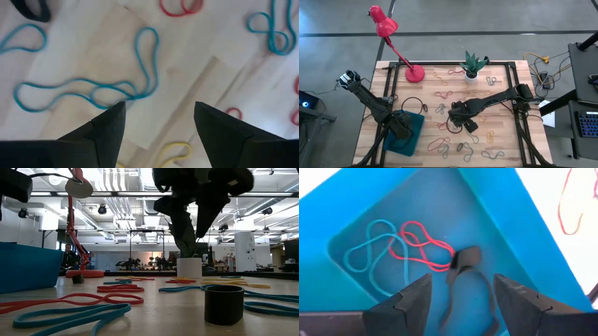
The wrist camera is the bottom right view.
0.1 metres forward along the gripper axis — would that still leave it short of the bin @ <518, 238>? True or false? false
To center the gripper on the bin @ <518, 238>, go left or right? Right.
